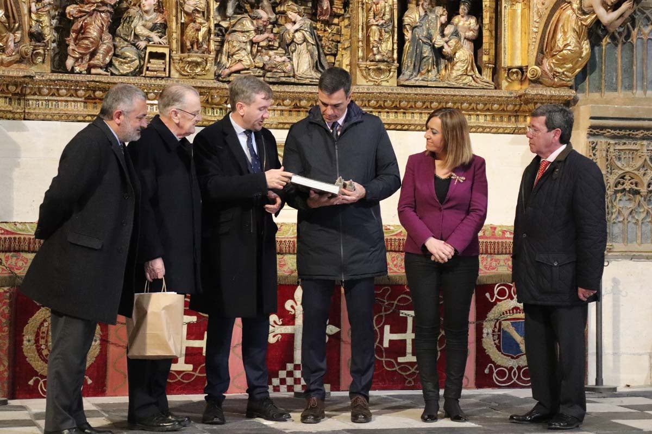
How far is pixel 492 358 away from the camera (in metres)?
6.86

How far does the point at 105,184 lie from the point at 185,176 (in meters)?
0.52

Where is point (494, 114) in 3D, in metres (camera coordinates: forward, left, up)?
(7.50, -1.23, 0.75)

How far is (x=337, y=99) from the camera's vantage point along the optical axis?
210 inches

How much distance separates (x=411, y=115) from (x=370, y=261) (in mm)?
2252

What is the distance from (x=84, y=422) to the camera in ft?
15.9

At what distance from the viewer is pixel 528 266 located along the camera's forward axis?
547 cm

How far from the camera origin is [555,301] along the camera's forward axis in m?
5.36

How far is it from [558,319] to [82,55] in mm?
3574

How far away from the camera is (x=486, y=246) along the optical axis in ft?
22.8

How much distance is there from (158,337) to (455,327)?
166 cm

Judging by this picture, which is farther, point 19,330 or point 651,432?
point 19,330

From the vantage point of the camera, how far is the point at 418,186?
18.4 feet

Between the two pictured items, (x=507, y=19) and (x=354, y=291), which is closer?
(x=354, y=291)

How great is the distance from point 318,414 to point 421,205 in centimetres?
125

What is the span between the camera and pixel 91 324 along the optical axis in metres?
4.71

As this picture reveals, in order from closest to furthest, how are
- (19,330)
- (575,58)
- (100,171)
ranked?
(100,171), (19,330), (575,58)

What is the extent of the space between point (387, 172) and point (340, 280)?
643 millimetres

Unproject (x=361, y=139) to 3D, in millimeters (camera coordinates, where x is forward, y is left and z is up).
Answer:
(5453, -189, 414)

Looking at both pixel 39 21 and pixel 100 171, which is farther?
pixel 39 21

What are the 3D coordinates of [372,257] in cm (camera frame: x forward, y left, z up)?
(540, -25, -21)

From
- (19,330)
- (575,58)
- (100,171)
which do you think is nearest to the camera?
(100,171)

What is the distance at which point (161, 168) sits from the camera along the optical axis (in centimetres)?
507
